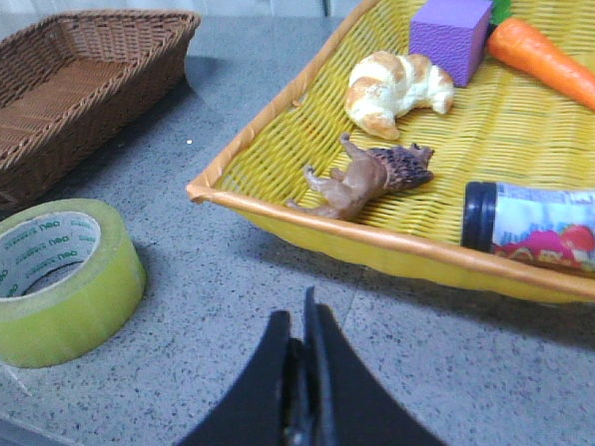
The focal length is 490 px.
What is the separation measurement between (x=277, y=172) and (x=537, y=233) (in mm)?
183

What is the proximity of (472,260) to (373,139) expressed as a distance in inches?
8.46

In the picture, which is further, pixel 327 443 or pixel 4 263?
pixel 4 263

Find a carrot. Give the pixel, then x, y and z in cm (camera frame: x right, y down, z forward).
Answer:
[550, 54], at (22.6, -15.1, 44.3)

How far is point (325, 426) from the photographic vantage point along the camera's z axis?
0.070 m

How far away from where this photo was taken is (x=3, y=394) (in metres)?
0.298

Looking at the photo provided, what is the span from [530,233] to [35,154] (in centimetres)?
36.8

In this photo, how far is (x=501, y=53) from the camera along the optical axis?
0.476 metres

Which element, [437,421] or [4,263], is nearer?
[437,421]

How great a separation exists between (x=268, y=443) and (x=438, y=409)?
22.2 centimetres

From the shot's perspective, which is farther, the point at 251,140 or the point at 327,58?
the point at 327,58

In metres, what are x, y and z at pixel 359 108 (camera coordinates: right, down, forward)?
(0.054, -0.100, 0.426)

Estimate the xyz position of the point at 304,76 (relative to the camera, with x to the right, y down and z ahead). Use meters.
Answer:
(0.007, -0.130, 0.434)

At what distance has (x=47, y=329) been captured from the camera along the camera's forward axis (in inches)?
11.36

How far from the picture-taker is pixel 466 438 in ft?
0.819

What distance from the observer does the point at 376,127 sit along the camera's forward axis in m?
0.423

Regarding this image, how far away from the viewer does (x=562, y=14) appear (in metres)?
0.489

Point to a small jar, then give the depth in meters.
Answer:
(535, 226), 0.287 meters

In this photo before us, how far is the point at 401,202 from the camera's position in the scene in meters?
0.374
